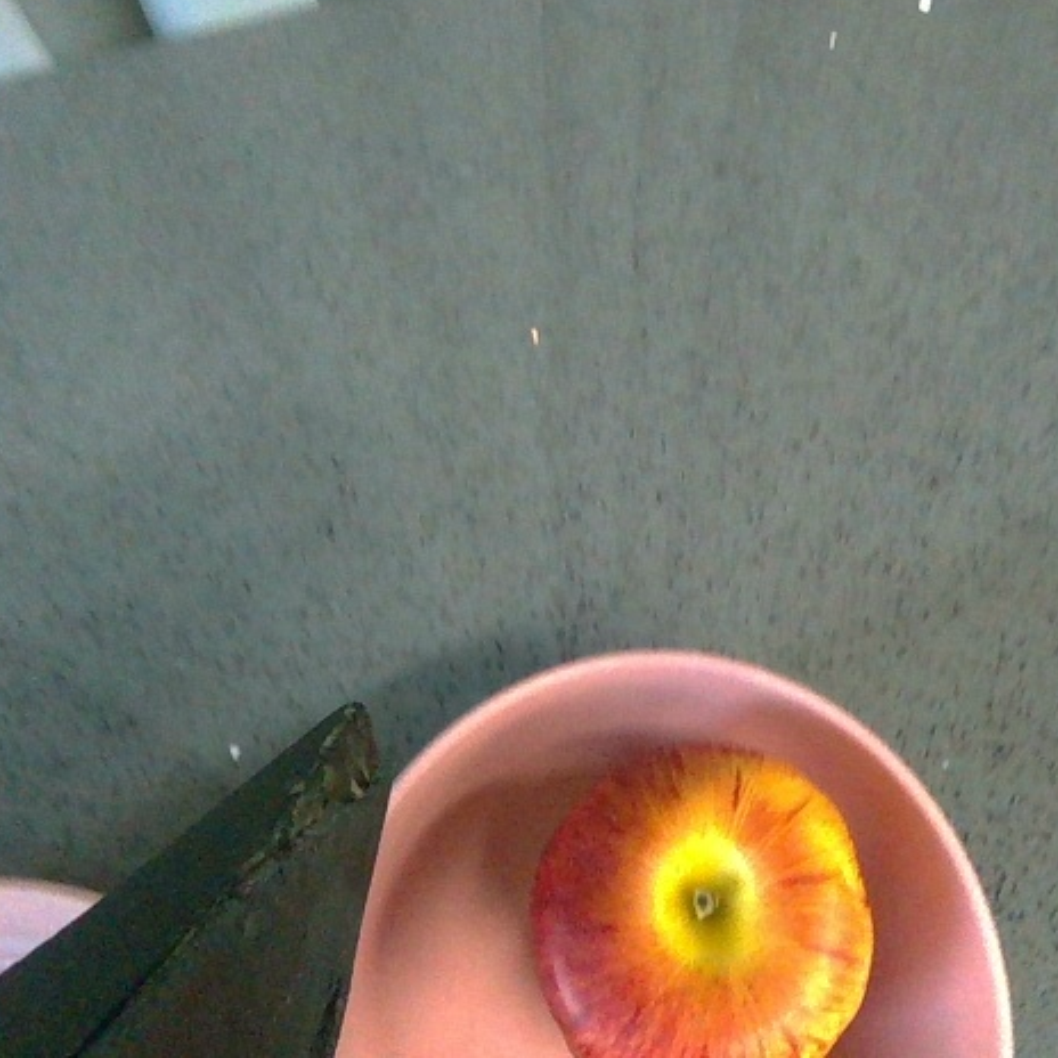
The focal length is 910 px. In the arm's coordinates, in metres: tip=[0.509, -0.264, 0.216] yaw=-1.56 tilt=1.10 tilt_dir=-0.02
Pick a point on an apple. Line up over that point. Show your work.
Apple: at (701, 915)
Spot straight below the gripper: (669, 876)
Gap right in the picture ≈ 0.006 m
Gap up in the picture ≈ -0.007 m
Picture right, in the arm's axes = (cos(yaw), sin(yaw)) = (cos(-1.56), sin(-1.56)) = (0.011, -1.000)
Picture up, in the arm's axes = (-sin(yaw), cos(yaw)) = (1.000, 0.011)
Move = gap right · picture right + gap up · picture up = 0.006 · (0.011, -1.000) + (-0.007) · (1.000, 0.011) = (-0.007, -0.006) m
Goal = tip + move = (0.509, -0.264) + (-0.007, -0.006) = (0.502, -0.270) m
Length of the move = √((-0.007)² + (-0.006)²) = 0.009 m
Lined up to begin with (within 0.02 m)? 0.009 < 0.02, so yes
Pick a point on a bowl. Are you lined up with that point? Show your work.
Bowl: at (443, 983)
Spot straight below the gripper: (669, 876)
Gap right in the picture ≈ -0.045 m
Gap up in the picture ≈ -0.015 m
Picture right, in the arm's axes = (cos(yaw), sin(yaw)) = (cos(-1.56), sin(-1.56)) = (0.011, -1.000)
Picture up, in the arm's axes = (-sin(yaw), cos(yaw)) = (1.000, 0.011)
Move = gap right · picture right + gap up · picture up = -0.045 · (0.011, -1.000) + (-0.015) · (1.000, 0.011) = (-0.015, 0.045) m
Goal = tip + move = (0.509, -0.264) + (-0.015, 0.045) = (0.494, -0.219) m
Length of the move = √((-0.015)² + 0.045²) = 0.047 m
Lined up (within 0.02 m)? 0.047 ≥ 0.02, so no
